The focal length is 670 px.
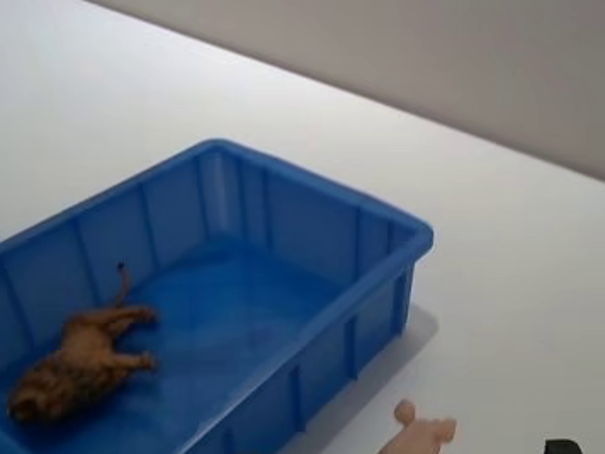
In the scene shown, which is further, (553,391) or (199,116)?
(199,116)

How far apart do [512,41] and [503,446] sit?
374mm

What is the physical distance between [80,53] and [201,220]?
394mm

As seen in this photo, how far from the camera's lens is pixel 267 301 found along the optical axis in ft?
1.433

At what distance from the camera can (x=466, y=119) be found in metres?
0.646

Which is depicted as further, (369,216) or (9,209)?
(9,209)

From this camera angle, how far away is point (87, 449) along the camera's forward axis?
0.345 m

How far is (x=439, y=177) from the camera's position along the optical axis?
1.882ft

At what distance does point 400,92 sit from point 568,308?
323mm

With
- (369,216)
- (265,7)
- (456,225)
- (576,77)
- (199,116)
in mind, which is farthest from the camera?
(265,7)

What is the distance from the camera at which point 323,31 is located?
71.8 cm

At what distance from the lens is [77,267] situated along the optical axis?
0.404 metres

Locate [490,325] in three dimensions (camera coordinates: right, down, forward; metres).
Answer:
(0.123, 0.064, 0.423)

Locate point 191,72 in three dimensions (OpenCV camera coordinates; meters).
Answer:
(-0.115, -0.161, 0.745)

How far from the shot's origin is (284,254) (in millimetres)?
468

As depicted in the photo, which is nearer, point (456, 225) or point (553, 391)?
point (553, 391)

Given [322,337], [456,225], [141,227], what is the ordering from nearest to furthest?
[322,337] < [141,227] < [456,225]

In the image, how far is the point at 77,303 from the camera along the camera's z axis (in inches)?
16.19

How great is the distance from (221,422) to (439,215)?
304 millimetres

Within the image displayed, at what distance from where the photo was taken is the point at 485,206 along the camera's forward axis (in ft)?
1.763

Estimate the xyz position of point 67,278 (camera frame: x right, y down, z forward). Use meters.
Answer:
(-0.134, 0.030, 0.401)

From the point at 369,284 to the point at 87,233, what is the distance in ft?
0.554

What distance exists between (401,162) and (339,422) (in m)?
0.295
